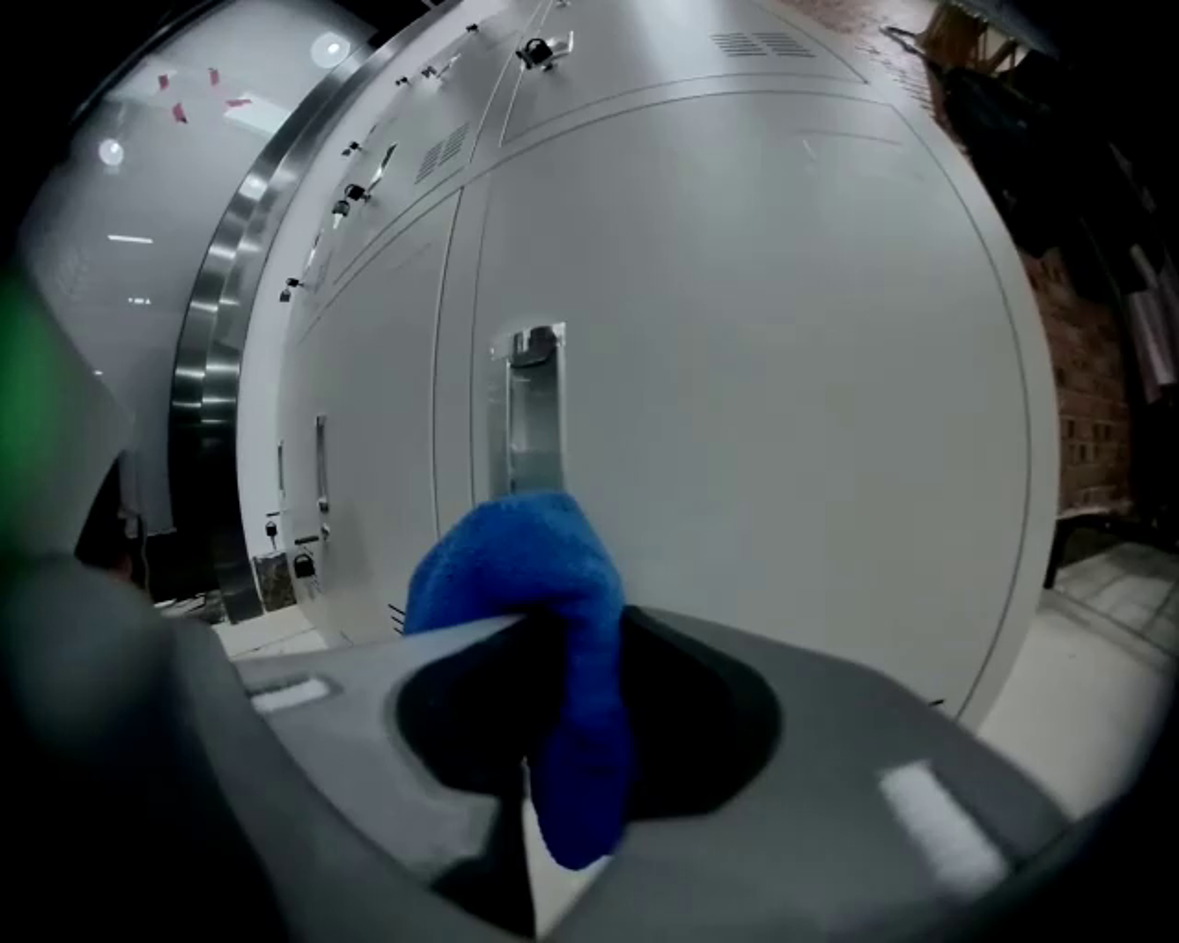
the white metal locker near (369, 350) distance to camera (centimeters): 18.2
